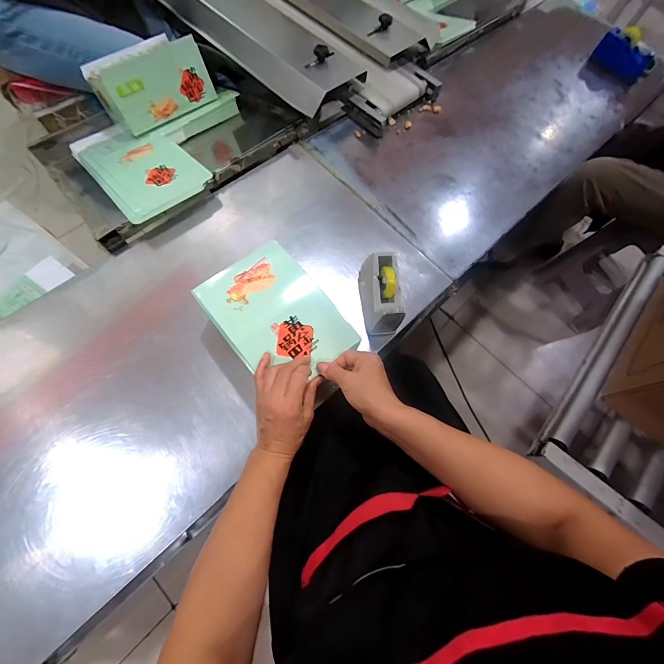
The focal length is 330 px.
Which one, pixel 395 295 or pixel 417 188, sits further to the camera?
pixel 417 188

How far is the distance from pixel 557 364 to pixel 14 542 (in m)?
1.517

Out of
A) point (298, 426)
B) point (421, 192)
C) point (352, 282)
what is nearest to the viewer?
point (298, 426)

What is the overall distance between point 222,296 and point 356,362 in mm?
236

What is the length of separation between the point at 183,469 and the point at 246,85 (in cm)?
93.4

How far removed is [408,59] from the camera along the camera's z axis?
0.961m

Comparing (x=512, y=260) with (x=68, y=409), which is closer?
(x=68, y=409)

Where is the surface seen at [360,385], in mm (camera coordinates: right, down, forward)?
(38, 70, 436)

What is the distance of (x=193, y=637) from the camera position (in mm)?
295

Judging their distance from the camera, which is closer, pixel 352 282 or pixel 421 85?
pixel 352 282

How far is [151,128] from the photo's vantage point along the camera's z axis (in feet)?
2.714

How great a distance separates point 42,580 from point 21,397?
0.286 metres

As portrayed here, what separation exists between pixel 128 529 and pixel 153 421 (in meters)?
0.163

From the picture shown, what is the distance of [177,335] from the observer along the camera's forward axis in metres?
0.639

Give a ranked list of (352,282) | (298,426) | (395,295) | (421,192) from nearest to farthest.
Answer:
(298,426), (395,295), (352,282), (421,192)

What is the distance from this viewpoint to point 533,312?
1350mm

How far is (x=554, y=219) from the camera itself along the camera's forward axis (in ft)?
4.149

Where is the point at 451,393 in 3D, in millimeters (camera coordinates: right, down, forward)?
(426, 218, 1182)

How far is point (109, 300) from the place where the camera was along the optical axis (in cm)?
66.4

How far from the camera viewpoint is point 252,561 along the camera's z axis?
354 millimetres

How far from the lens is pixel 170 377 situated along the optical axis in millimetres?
607

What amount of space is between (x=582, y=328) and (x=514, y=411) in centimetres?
51.6

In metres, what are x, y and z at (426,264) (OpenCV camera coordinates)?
(0.206, -0.146, 0.722)
